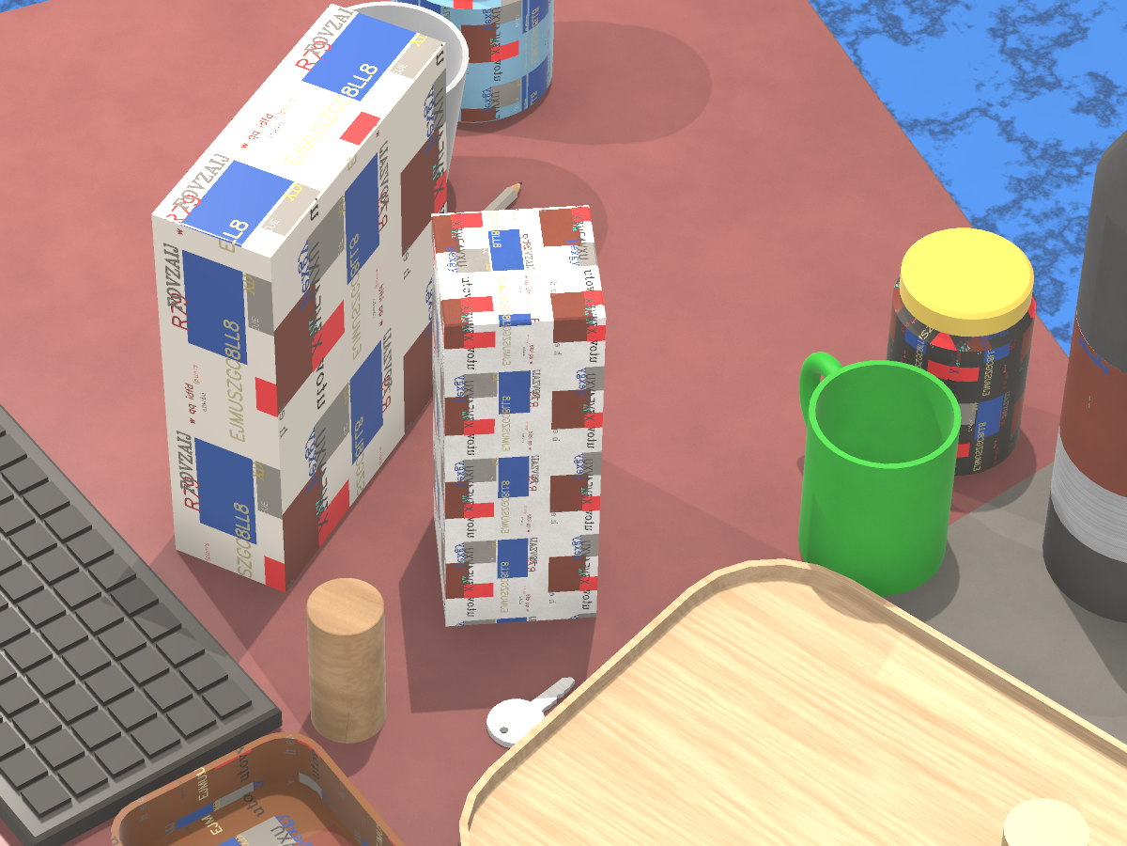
closer to camera: the spot at x=842, y=63 or the box at x=517, y=413?
1. the spot at x=842, y=63
2. the box at x=517, y=413
2.
how far away is the mug at x=876, y=471 from the camera in this shot
1. 0.22 m
2. 0.93 m
3. 0.46 m
4. 1.90 m
4.
Estimate how far the key at x=523, y=713 lies from the box at x=517, y=413 in the physical scene.
1. 0.15 m
2. 0.30 m
1.
